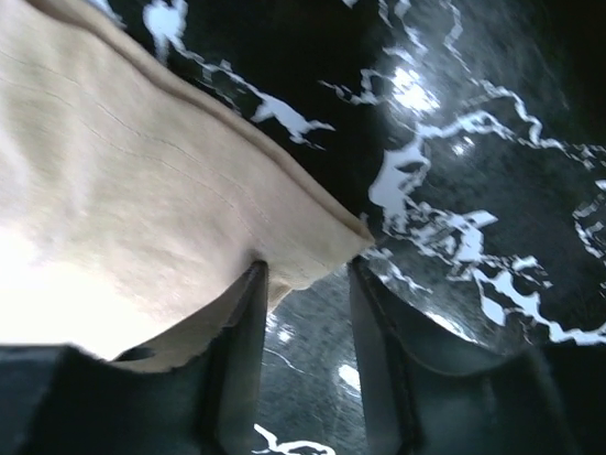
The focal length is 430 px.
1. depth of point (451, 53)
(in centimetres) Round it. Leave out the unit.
11
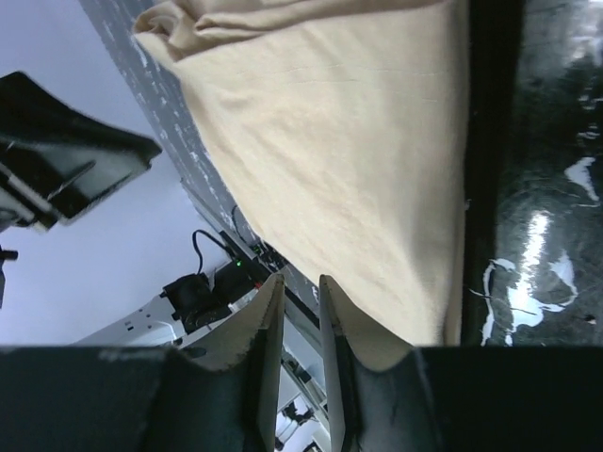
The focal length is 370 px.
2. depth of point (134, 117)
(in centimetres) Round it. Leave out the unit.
70
